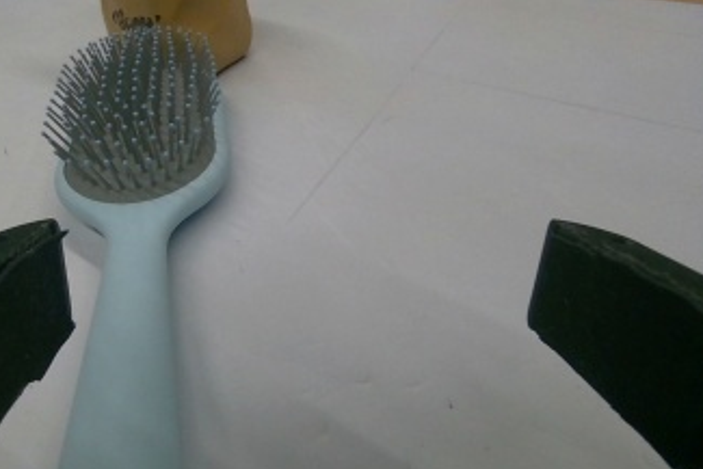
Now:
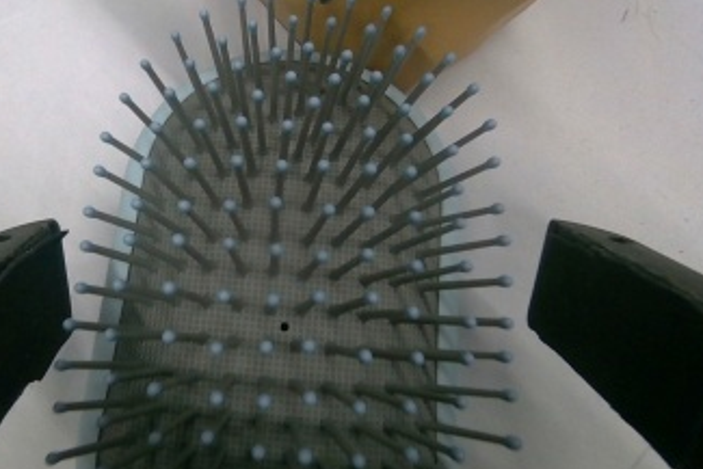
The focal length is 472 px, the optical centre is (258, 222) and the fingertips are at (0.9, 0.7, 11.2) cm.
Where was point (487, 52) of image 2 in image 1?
[250, 60]
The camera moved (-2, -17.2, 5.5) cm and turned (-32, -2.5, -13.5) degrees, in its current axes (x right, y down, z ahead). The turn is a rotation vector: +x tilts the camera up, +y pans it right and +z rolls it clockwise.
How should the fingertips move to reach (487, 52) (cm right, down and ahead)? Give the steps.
Match in image 1: (250, 60)
Lens distortion: small
Corrected for the turn = (250, 60) rotated by (32, 2.5, 13.5) degrees = (372, -349)
Shift in y = -349 − 52 = -401 px
Pixels from centre = -349 − 222 = -571 px
Depth = (focal length × move down − pixels from centre × move ahead) ÷ shift = (472 × (-17.2) − (-571) × 5.5) ÷ (-401) = (-8118.4 − (-3140.5)) ÷ (-401) = -4977.9 ÷ (-401) = 12.4 cm
Right of the camera = (x − centre x) × depth ÷ focal length = (487 − 258) × 12.4 ÷ 472 = 6.0 cm
Down from the camera = (y − centre y) × depth ÷ focal length = (52 − 222) × 12.4 ÷ 472 = -4.5 cm
Offset = (right, down, depth) − fingertips = (6.0, -4.5, 12.4) − (0.9, 0.7, 11.2) = (5.1, -5.2, 1.2) cm
Between the fingers? no
